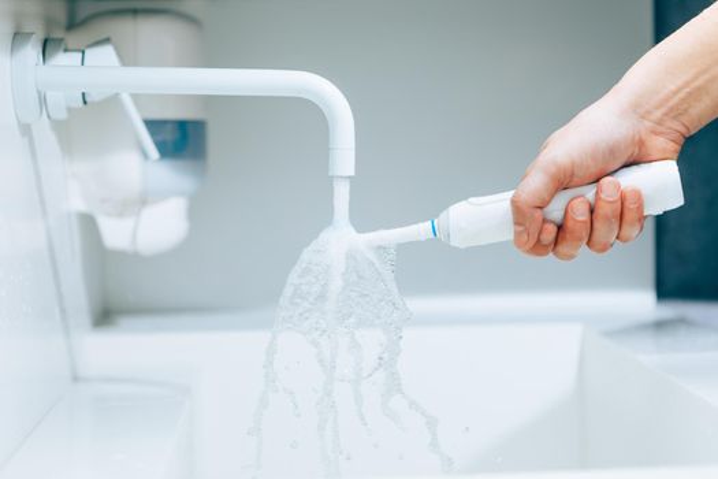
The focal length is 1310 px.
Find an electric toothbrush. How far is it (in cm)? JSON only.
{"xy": [501, 221], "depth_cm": 88.7}
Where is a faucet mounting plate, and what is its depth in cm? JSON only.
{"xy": [26, 77], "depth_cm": 91.8}
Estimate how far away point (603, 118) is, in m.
0.95
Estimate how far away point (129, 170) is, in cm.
109.7
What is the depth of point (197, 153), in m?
1.15
